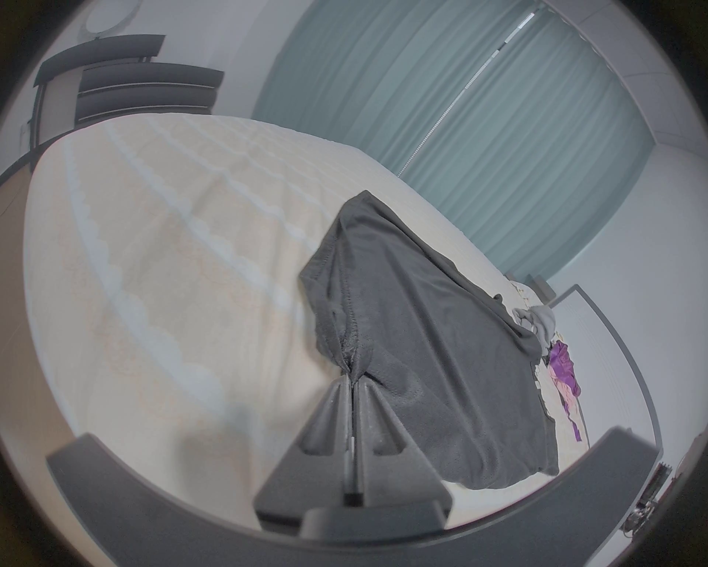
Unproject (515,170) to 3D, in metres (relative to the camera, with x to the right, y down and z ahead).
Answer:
(1.216, -0.850, 1.029)

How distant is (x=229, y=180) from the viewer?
176 mm

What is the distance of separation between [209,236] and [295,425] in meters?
0.141

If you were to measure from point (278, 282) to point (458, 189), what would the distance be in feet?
5.263

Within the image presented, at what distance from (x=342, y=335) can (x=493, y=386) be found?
0.220 m

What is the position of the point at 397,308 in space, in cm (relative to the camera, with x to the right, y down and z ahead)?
(4.2, 2.4, 18.0)

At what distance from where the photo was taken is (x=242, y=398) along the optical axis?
0.077m

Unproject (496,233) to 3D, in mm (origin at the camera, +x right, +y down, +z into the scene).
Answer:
(1183, -412, 1330)

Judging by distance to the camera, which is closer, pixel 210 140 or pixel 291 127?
pixel 210 140

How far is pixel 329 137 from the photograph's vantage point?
1382 millimetres

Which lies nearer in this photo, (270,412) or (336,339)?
(270,412)

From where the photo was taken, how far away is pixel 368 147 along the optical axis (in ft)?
4.373

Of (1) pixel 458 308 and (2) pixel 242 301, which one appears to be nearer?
(2) pixel 242 301

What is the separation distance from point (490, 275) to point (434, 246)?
518mm

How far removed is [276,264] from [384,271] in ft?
0.375

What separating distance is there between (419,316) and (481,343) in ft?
0.443

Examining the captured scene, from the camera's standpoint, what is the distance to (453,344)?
19.9cm

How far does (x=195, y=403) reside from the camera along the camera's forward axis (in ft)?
0.207

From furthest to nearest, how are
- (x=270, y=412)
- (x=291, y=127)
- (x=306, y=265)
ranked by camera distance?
(x=291, y=127) → (x=306, y=265) → (x=270, y=412)

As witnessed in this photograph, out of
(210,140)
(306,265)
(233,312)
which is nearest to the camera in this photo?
(233,312)

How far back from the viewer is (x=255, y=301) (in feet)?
0.375

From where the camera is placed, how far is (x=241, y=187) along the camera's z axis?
0.588 feet

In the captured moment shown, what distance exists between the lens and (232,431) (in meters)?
0.065
